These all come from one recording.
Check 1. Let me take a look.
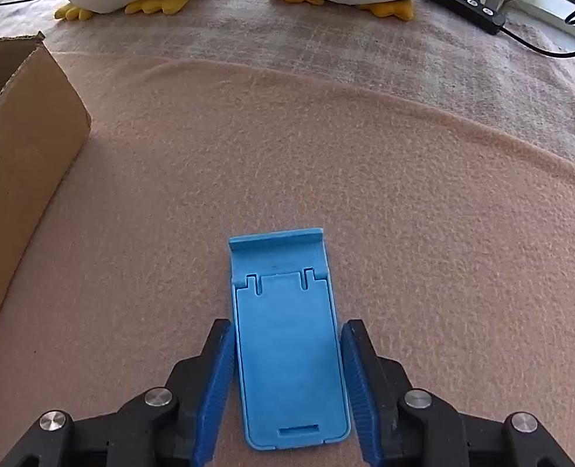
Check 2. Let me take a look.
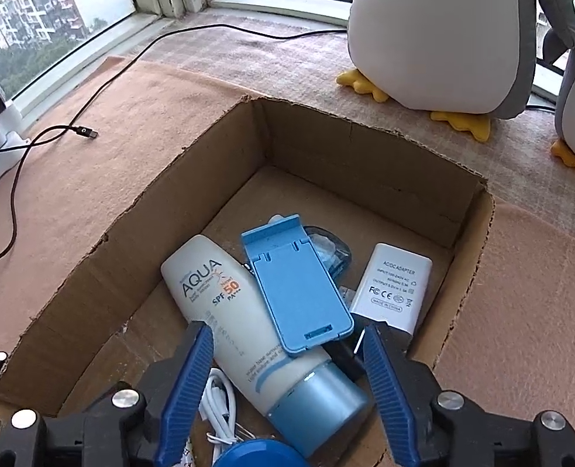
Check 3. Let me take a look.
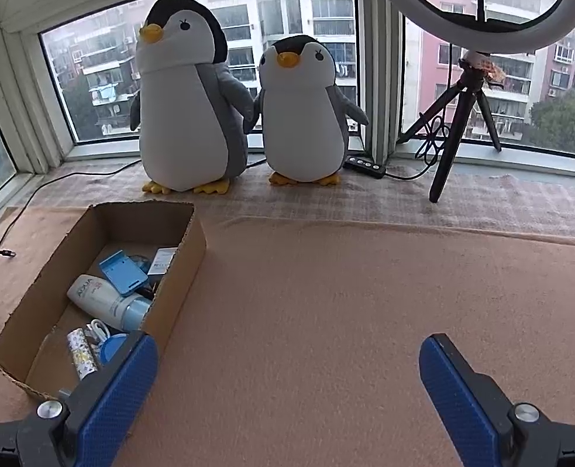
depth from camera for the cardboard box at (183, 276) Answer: 372mm.
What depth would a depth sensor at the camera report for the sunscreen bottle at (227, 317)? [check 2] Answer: 179mm.
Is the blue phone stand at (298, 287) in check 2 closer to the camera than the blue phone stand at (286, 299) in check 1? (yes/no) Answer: No.
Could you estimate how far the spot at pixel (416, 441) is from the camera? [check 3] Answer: 246mm.
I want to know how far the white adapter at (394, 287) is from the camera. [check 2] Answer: 176mm.
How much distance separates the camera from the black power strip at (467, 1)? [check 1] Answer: 205mm.
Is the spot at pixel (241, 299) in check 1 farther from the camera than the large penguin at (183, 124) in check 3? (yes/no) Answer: No.
